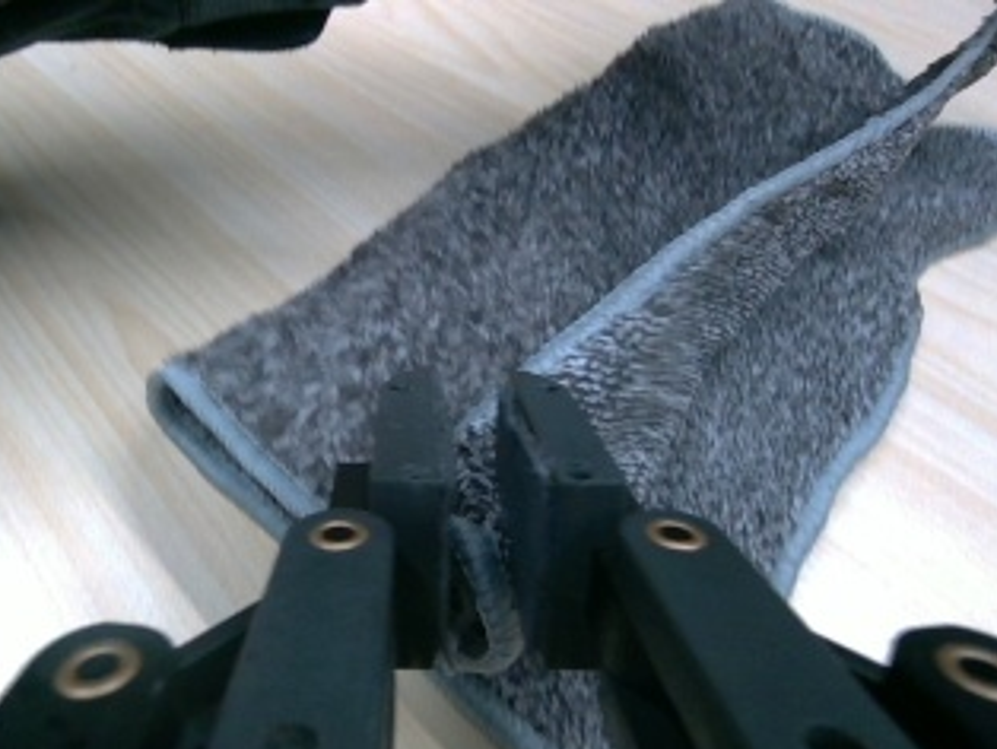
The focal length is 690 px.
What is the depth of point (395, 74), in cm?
25.9
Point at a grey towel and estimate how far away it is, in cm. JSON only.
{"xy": [687, 169], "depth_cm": 21.9}
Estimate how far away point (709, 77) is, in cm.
23.4
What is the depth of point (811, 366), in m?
0.18
